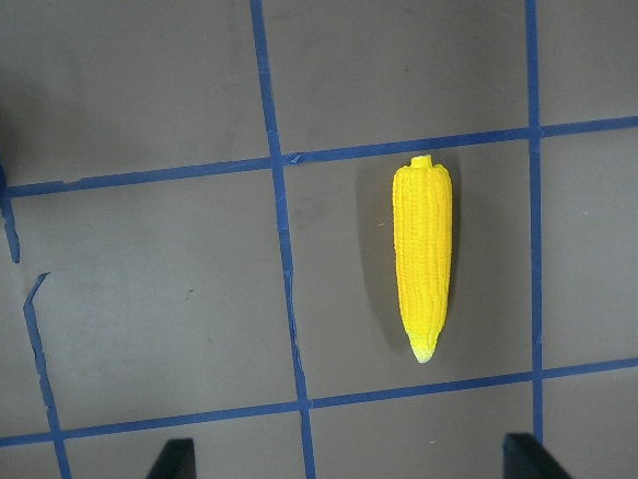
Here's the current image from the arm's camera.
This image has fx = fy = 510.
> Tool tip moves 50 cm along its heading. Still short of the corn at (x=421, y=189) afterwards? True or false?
false
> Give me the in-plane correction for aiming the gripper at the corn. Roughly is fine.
8 cm right, 9 cm up
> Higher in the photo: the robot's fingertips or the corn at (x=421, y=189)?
the corn at (x=421, y=189)
